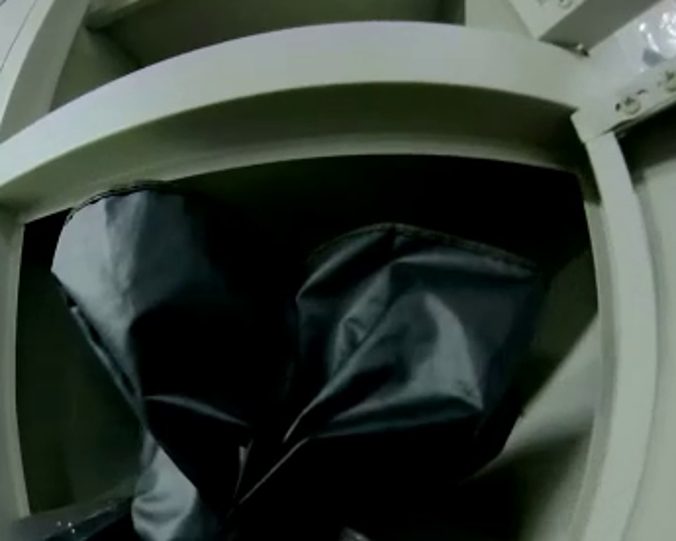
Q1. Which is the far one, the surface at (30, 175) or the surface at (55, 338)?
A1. the surface at (55, 338)

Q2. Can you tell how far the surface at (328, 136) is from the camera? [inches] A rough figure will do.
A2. 4 in

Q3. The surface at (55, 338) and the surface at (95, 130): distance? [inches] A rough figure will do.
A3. 4 in

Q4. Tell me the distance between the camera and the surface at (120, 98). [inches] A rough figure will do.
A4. 4 in

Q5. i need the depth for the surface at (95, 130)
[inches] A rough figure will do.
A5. 3 in

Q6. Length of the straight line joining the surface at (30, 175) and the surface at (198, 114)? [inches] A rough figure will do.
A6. 3 in

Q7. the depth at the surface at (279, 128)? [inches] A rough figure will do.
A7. 4 in

